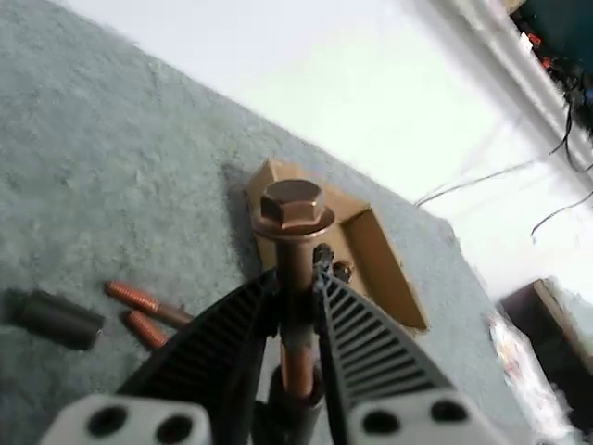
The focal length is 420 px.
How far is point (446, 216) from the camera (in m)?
0.787
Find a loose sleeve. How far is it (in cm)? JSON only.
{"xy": [56, 318], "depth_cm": 18.9}
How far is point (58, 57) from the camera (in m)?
0.327
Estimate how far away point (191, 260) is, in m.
0.285
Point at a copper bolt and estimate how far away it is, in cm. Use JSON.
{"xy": [294, 211], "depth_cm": 10.6}
